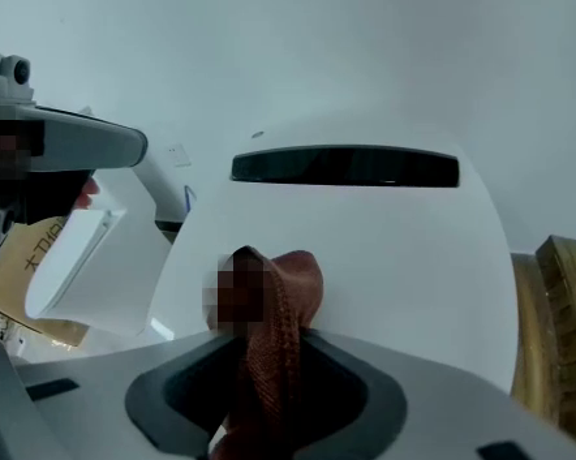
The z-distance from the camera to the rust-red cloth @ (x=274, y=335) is 0.085 m.
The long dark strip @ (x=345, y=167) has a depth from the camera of 0.222 m.
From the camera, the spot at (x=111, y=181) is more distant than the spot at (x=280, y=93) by 0.107 m.
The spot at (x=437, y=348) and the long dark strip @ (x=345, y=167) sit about 0.201 m from each other.
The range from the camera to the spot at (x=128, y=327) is 0.571 m.
